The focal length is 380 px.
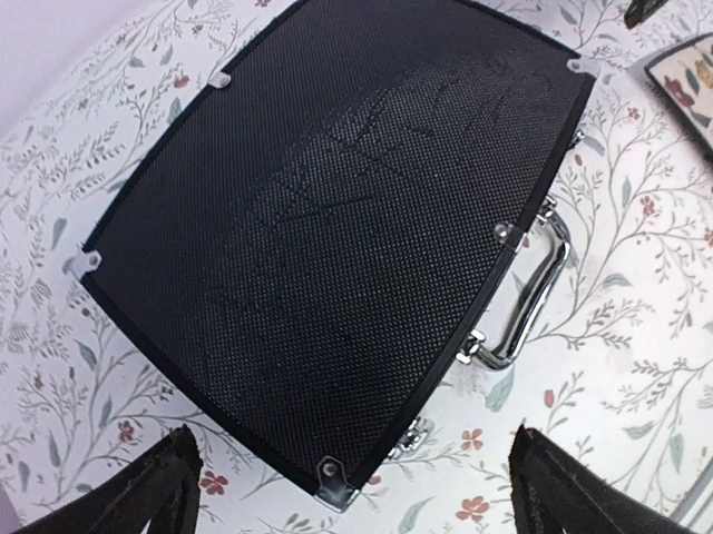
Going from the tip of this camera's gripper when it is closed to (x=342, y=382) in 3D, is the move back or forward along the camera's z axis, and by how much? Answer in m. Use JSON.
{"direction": "forward", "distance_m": 0.063}

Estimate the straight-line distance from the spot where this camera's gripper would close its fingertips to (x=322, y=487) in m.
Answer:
0.07

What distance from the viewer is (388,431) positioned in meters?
0.15

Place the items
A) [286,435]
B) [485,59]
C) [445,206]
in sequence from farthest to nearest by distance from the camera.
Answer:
[485,59], [445,206], [286,435]

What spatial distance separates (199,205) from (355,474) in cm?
15.1

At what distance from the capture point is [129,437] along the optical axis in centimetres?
21.7

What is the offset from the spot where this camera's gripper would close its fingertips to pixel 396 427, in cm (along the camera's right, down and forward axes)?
(1.8, 1.9, 5.6)

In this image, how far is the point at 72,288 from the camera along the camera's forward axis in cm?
25.0

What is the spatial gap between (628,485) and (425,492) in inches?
5.71

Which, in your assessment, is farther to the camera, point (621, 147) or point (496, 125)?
point (621, 147)

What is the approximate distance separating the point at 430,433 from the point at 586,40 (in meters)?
0.36

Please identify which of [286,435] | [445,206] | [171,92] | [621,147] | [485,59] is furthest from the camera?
[171,92]

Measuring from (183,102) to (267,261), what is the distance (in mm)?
203

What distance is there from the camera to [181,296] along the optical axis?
0.570ft

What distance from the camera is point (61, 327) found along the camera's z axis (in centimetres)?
24.2

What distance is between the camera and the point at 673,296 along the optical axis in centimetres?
20.7

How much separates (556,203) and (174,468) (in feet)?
0.84

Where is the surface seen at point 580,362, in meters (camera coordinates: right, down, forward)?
(0.144, 0.063, 0.205)

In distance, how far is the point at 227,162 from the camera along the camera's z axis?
0.19m

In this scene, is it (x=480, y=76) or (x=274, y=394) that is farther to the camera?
(x=480, y=76)

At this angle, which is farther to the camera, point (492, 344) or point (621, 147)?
point (621, 147)

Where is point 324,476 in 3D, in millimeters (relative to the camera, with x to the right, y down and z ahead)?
(-12, 93, 146)

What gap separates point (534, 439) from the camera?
0.08m

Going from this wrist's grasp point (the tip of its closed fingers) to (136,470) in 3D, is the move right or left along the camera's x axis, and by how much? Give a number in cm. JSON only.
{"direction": "left", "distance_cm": 4.8}

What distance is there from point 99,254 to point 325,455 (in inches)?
6.45

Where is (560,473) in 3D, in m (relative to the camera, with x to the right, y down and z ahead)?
(0.046, 0.047, 0.066)

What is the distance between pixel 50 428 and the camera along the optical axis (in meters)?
0.22
